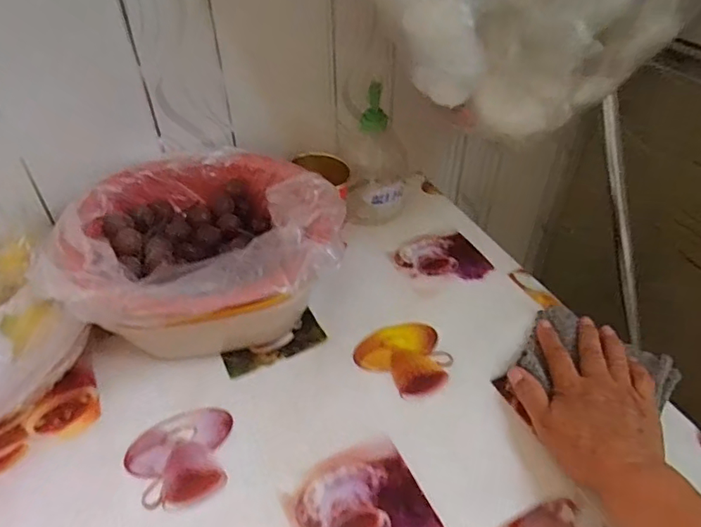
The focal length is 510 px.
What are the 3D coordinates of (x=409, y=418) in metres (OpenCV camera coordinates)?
(0.051, 0.132, 0.440)

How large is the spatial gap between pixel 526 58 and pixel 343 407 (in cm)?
34.1

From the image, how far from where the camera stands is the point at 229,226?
50.8cm

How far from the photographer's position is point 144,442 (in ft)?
1.401

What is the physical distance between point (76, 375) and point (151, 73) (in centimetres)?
28.9

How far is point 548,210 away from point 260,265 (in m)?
0.703

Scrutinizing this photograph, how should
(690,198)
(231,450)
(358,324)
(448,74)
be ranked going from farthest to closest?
(690,198), (358,324), (448,74), (231,450)

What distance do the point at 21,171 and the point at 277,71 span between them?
274mm

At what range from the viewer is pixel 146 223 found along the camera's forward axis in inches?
19.62

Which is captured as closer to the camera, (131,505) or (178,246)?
(131,505)

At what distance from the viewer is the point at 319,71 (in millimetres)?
566

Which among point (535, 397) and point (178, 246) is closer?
point (535, 397)

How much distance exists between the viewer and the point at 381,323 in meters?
0.517

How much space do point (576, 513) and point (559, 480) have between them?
26mm

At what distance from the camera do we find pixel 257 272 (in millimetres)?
393

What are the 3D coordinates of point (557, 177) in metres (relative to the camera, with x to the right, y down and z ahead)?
(0.359, -0.149, 0.890)

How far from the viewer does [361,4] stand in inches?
21.12

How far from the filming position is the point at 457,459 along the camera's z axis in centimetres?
41.3

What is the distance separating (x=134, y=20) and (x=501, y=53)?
32.4 cm

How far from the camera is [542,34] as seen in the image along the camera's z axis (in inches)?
17.12

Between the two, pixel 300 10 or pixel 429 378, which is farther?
pixel 300 10

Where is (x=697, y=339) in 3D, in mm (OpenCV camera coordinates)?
(528, 115, 783)

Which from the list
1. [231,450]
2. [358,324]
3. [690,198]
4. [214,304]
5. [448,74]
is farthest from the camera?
[690,198]
